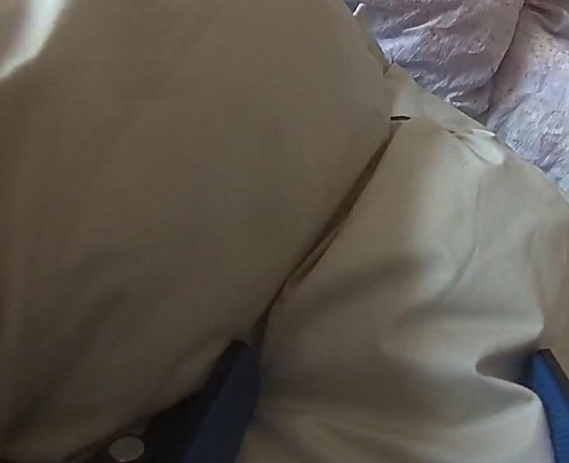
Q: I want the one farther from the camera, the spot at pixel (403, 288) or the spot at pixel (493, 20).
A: Of the two, the spot at pixel (403, 288) and the spot at pixel (493, 20), the farther is the spot at pixel (493, 20).
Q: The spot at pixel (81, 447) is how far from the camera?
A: From the lens, the spot at pixel (81, 447) is about 76 millimetres away.
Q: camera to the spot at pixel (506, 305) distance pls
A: The spot at pixel (506, 305) is at a depth of 97 millimetres.
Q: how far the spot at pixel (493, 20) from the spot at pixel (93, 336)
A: distance from the spot at pixel (493, 20) to the spot at pixel (93, 336) is roughly 390 millimetres
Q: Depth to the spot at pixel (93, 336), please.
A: Along the camera's viewing axis, the spot at pixel (93, 336) is 75 millimetres out.
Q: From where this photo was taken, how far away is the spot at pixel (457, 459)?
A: The spot at pixel (457, 459) sits 84 millimetres from the camera.
